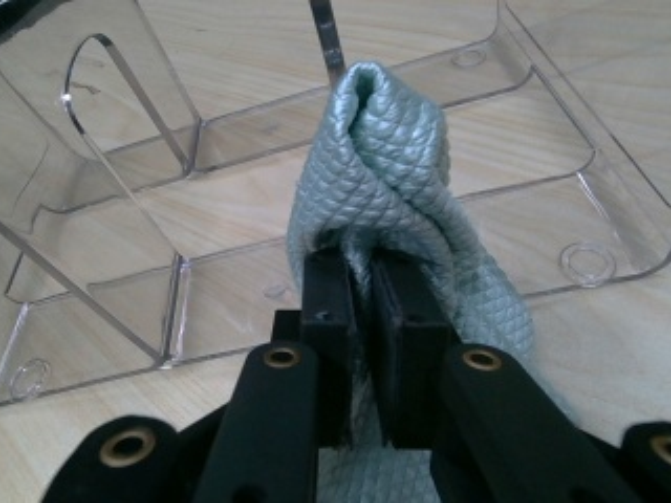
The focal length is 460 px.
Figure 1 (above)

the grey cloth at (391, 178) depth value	9.0 cm
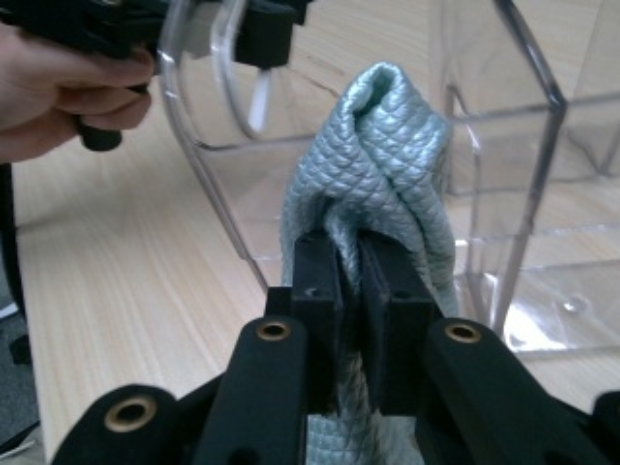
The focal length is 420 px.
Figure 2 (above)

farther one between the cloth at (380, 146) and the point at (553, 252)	the point at (553, 252)
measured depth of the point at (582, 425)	5.7 cm
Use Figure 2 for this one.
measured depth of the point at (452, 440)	6.3 cm
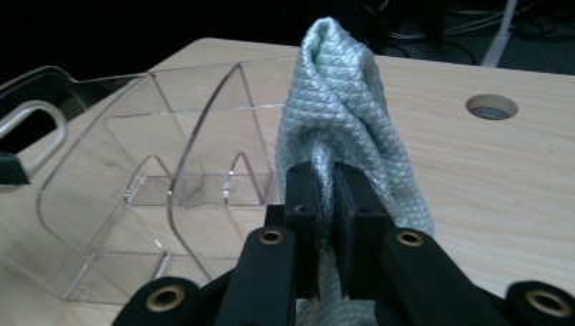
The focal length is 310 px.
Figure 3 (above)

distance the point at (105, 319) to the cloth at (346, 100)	26.5 cm
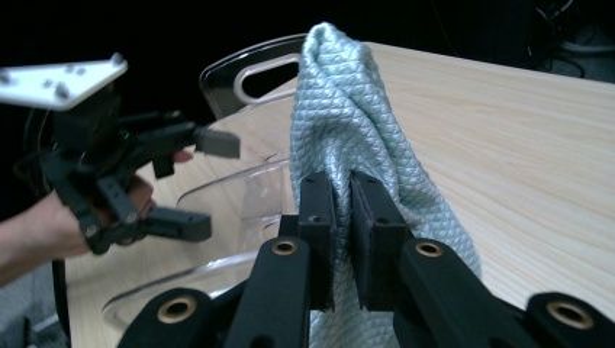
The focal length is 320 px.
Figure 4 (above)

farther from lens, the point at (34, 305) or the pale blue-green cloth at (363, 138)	the point at (34, 305)
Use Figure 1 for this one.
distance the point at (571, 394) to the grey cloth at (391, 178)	8.4 cm
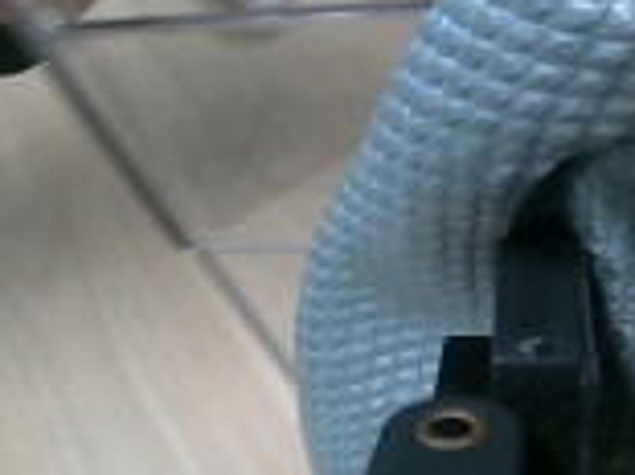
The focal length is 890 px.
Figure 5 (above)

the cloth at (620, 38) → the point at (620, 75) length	0.4 cm
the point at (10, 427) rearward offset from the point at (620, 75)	17.7 cm
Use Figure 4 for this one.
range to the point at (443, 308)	5.2 cm
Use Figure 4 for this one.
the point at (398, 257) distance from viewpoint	7.3 cm
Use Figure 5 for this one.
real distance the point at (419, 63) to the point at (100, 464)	17.5 cm
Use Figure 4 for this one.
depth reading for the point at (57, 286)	33.8 cm
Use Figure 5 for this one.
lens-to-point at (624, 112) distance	8.3 cm
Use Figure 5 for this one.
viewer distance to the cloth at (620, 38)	7.8 cm
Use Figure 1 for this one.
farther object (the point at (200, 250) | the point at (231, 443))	the point at (200, 250)
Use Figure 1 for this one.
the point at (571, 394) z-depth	12.7 cm
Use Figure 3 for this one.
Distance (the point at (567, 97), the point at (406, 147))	18.2 cm
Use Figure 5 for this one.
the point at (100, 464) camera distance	23.7 cm
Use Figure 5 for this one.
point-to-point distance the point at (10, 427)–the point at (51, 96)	16.1 cm
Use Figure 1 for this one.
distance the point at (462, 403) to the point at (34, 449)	15.9 cm
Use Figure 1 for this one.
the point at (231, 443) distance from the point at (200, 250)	14.8 cm
